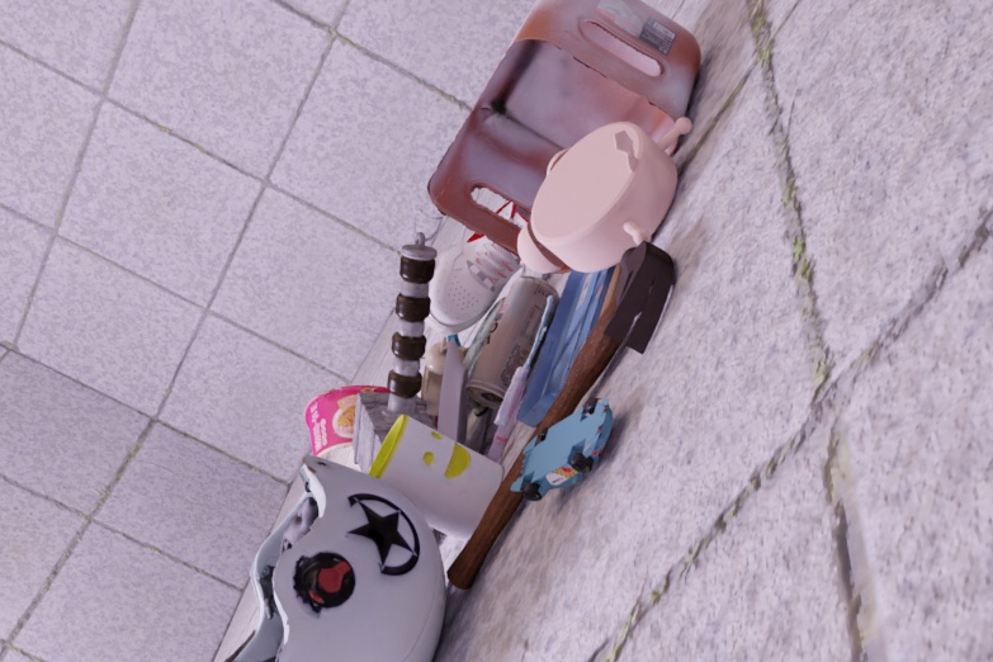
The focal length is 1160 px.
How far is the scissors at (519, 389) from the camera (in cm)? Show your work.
Opposite edges: (548, 296), (491, 460)
Real size parallel to the image plane ≈ 16.0 cm
Apparent size = sqrt((548 - 491)^2 + (460 - 296)^2) = 174 px
Depth = focal length * real size / apparent size = 1160 * 16.0 / 174 = 106.7 cm
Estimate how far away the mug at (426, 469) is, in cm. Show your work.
Opposite edges: (378, 449), (486, 507)
Real size parallel to the image plane ≈ 11.4 cm
Apparent size = sqrt((486 - 378)^2 + (507 - 449)^2) = 123 px
Depth = focal length * real size / apparent size = 1160 * 11.4 / 123 = 107.5 cm
